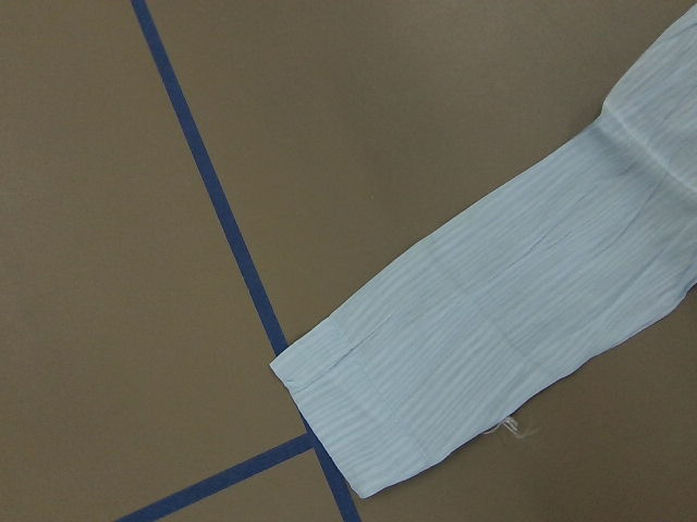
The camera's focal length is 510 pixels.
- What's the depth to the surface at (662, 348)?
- 13.0 inches
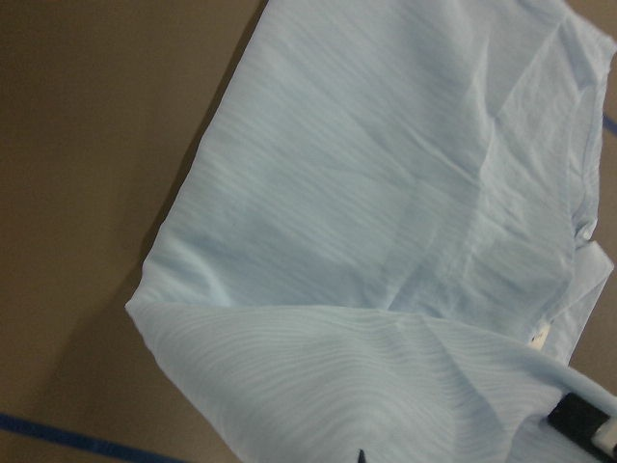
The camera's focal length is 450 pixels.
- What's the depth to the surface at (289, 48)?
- 12.2 inches
